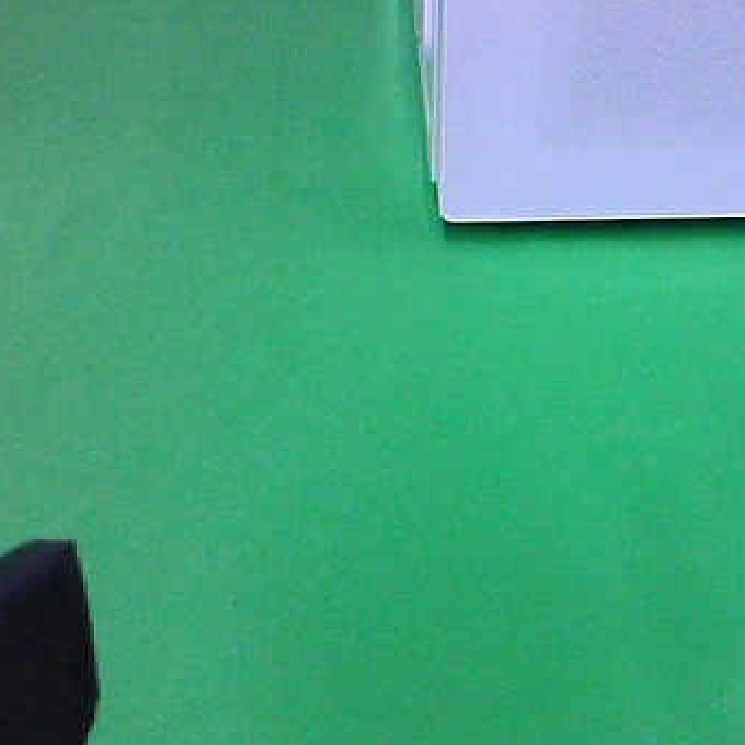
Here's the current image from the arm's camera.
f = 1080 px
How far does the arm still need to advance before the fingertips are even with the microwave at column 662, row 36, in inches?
15.2 inches
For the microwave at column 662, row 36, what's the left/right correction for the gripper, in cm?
6.3 centimeters right
